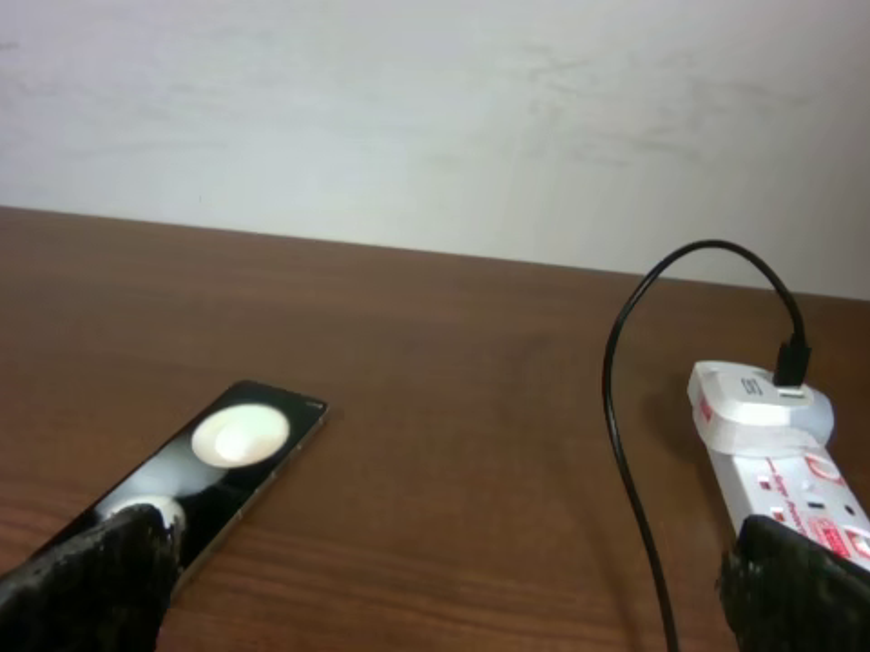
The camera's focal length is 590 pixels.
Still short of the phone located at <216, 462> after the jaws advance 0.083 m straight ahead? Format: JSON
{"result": true}

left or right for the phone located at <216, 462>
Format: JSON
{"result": "left"}

